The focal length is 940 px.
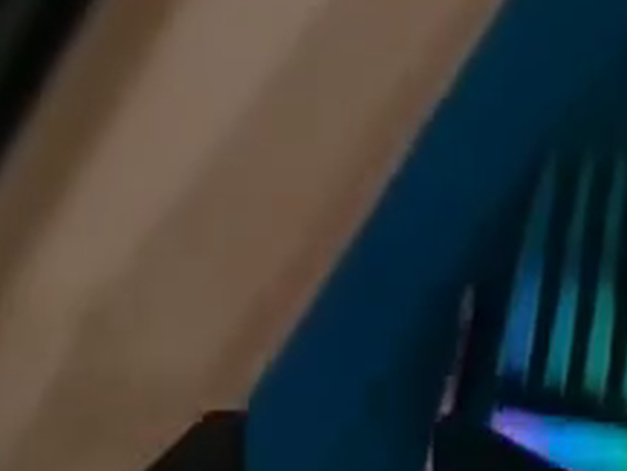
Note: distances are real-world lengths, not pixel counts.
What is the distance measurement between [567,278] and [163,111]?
0.278 ft

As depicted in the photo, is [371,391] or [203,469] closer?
[203,469]

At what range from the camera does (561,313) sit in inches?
6.47

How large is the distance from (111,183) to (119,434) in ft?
0.171

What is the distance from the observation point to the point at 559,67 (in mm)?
162

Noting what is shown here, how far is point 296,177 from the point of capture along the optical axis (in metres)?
0.183

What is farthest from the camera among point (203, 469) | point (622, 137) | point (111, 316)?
point (111, 316)

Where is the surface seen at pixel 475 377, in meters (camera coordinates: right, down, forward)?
(0.029, 0.026, 0.168)

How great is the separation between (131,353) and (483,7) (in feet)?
0.316

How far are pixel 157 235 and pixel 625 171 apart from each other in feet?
0.295

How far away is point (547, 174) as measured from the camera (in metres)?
0.171

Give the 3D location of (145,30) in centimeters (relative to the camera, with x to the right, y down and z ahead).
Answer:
(-3.4, -4.1, 18.9)

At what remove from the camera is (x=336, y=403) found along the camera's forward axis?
175mm

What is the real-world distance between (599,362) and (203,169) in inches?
3.28

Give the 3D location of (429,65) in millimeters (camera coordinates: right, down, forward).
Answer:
(21, -31, 178)

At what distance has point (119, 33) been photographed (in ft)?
0.625

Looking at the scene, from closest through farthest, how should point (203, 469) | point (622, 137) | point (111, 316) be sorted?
point (203, 469)
point (622, 137)
point (111, 316)

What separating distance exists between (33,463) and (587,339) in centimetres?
11.6

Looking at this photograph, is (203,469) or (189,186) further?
(189,186)

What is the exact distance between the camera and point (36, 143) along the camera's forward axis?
0.195m

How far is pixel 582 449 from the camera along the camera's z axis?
15.9cm

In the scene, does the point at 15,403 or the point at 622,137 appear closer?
the point at 622,137

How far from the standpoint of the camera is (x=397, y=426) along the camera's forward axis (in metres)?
0.177
